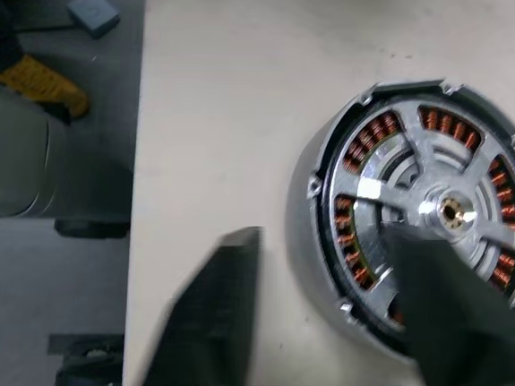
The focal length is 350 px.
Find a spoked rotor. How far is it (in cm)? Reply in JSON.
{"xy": [407, 193], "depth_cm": 11.1}
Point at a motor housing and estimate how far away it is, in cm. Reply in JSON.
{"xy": [357, 278], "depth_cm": 10.5}
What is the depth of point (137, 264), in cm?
10.5
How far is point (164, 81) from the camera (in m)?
0.117
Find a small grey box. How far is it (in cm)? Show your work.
Pixel: (94, 9)
Edge pixels: (80, 26), (106, 0)
Size in the image = √((106 − 80)² + (26 − 0)²) = 37 px
Actual size ≈ 8.7 cm
Depth = focal length × actual size ÷ size in the image = 350 × 8.7 ÷ 37 = 82.3 cm
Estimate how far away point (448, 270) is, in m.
0.080
